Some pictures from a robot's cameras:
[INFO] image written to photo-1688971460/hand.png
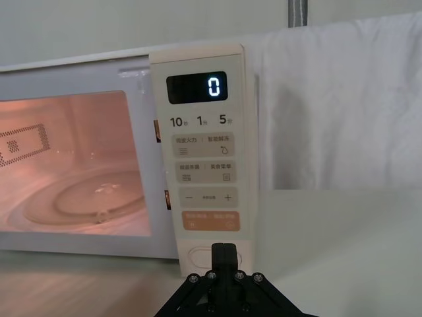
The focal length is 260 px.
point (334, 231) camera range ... 373 millimetres.
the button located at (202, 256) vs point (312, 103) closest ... The button located at (202, 256).
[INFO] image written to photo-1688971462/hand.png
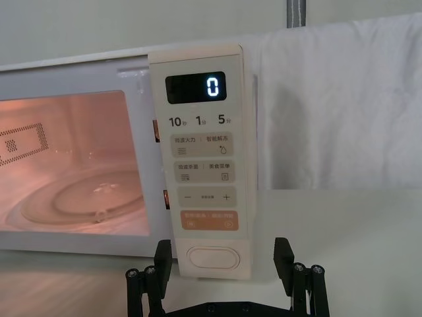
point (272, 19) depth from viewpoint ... 594 millimetres.
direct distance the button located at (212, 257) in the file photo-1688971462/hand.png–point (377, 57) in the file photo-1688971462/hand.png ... 471 millimetres.
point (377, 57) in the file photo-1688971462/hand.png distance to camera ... 478 millimetres.
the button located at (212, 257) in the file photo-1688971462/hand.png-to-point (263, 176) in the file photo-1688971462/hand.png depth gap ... 324 millimetres.
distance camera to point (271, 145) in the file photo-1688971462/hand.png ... 574 millimetres.
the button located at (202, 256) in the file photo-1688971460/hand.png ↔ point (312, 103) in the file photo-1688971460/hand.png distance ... 394 millimetres.
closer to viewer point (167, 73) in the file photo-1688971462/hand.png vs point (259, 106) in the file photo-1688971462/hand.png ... Point (167, 73) in the file photo-1688971462/hand.png.
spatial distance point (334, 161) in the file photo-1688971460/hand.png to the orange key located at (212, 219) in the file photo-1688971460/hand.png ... 400 millimetres.
